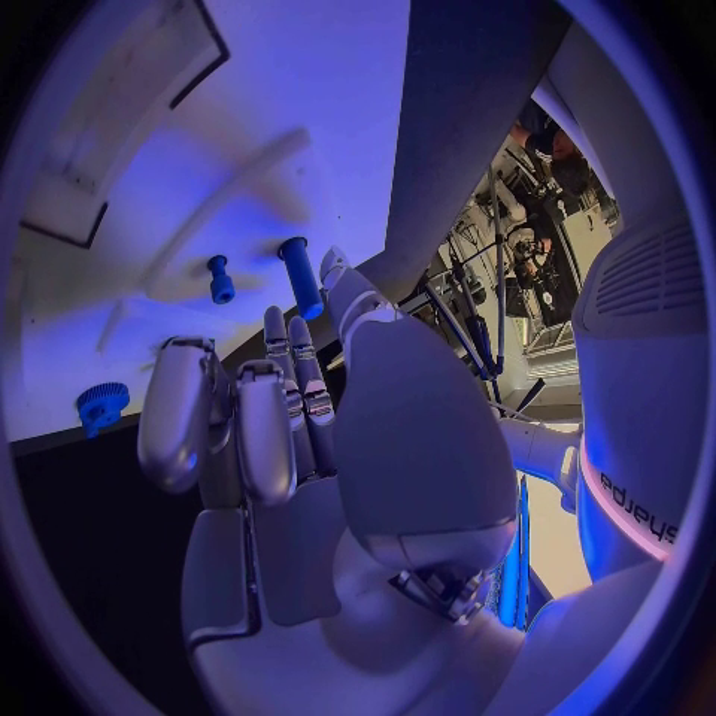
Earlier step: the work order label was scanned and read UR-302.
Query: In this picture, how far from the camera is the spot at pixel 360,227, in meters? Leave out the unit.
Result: 0.160
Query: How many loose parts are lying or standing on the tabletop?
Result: There are three loose parts on the tabletop.
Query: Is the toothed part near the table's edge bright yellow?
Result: No, it's blue.
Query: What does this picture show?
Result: A grey robotic hand reaches toward a pale table with a few small plastic parts on it, with a cluttered work area in the background.
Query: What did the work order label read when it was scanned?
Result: It read UR-302.
